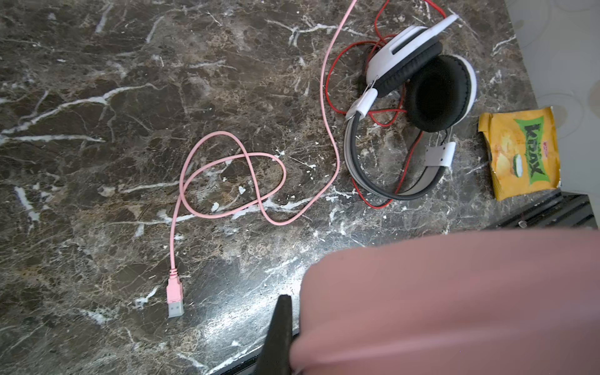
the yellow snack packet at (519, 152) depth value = 40.7 centimetres
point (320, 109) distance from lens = 32.4 centimetres
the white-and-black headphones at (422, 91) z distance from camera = 32.7 centimetres
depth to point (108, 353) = 23.0 centimetres
